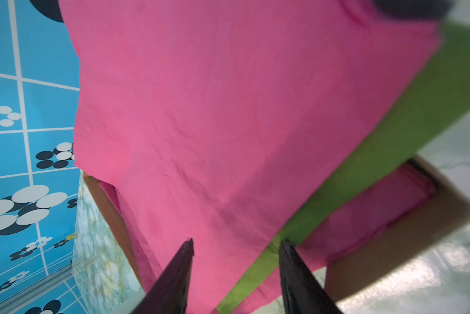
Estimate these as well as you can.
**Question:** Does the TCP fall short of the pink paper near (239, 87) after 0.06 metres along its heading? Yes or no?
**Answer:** no

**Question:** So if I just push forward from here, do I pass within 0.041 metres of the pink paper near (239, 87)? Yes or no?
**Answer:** no

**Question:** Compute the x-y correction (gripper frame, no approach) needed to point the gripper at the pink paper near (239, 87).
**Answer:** 0.004 metres right, 0.072 metres up

